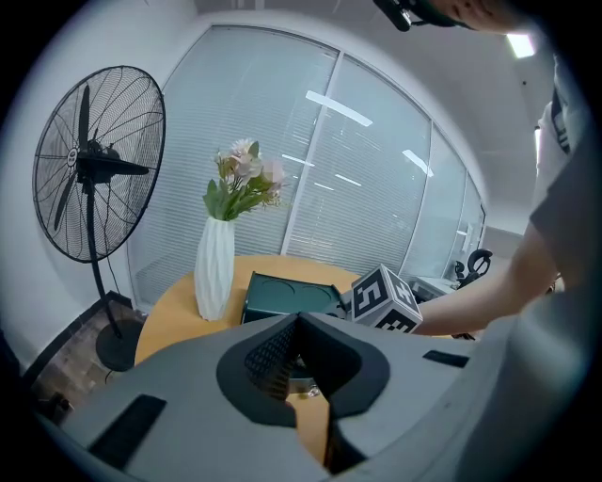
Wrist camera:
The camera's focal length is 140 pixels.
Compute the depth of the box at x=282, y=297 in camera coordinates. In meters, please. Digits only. 0.312
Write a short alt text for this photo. Gripper facing a table with flowers in an office
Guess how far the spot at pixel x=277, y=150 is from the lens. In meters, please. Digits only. 0.715
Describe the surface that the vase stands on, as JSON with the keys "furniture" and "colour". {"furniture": "table", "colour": "light brown"}
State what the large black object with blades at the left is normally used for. Moving air to cool a room
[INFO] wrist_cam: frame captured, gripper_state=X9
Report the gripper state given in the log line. The gripper state in the log line is X9.
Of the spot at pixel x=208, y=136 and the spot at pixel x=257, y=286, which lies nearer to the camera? spot at pixel x=257, y=286
